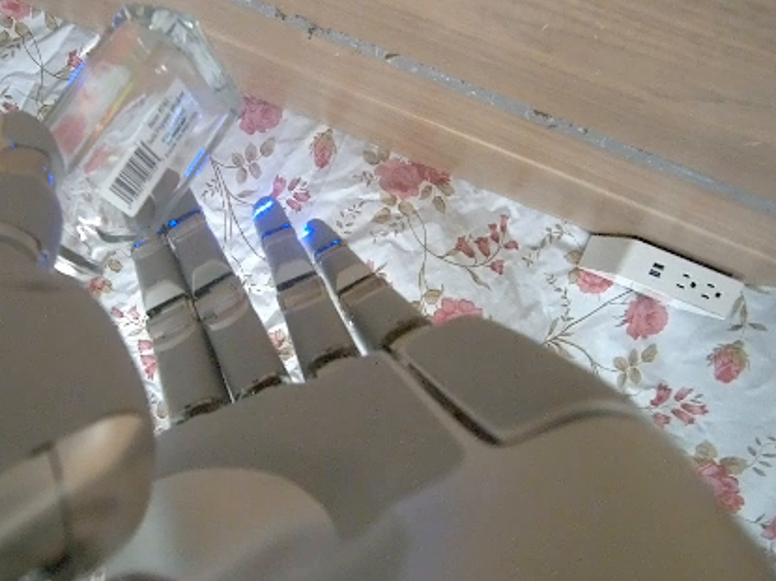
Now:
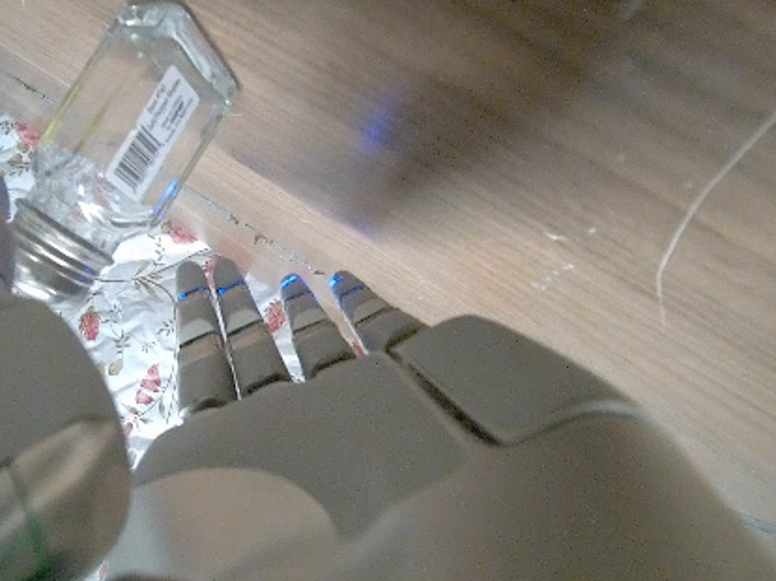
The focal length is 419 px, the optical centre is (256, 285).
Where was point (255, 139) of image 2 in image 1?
out of view
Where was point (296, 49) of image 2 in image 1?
out of view
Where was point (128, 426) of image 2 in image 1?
hidden
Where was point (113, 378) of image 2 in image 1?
hidden
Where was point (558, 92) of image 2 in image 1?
out of view
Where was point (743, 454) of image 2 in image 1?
out of view
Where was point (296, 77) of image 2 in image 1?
out of view
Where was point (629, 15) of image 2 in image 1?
out of view
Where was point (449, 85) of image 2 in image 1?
out of view
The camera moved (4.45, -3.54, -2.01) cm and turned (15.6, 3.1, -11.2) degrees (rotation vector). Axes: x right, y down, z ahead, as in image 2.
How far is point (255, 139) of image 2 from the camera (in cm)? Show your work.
Match in image 1: out of view, so can't triangulate
Estimated depth ≈ 19.4 cm
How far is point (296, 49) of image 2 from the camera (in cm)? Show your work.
Match in image 1: out of view, so can't triangulate
Estimated depth ≈ 12.2 cm
